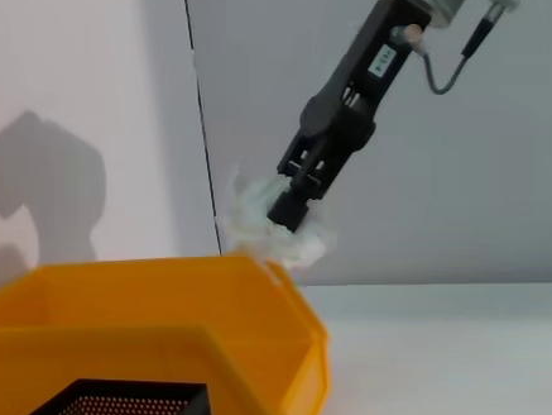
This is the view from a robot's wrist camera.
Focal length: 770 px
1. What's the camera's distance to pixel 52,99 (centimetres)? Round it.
about 61 centimetres
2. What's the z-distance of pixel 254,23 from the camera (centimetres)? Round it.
about 84 centimetres
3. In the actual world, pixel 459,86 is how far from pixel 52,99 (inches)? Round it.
about 16 inches
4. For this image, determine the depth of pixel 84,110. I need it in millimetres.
about 657 millimetres
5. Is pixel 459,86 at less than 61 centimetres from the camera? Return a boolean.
false
